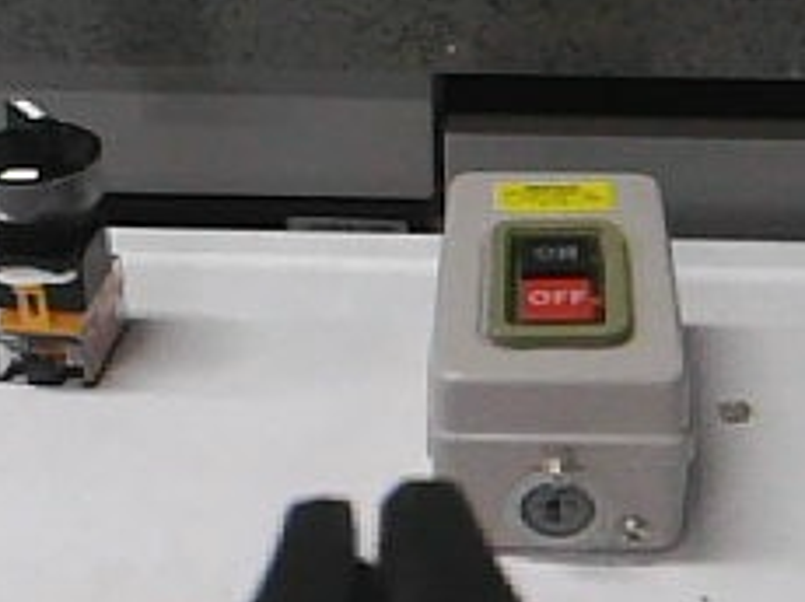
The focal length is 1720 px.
If I nudge the grey boxy switch housing away from the black-capped switch, which way does it travel in the photo, left or right? Answer in JSON. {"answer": "right"}
If the grey boxy switch housing is towed to the left on screen, is it being pulled toward the black-capped switch? Answer in JSON. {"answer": "yes"}
If this photo were flipped upside down, would the grey boxy switch housing appear below the black-capped switch? Answer in JSON. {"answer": "no"}
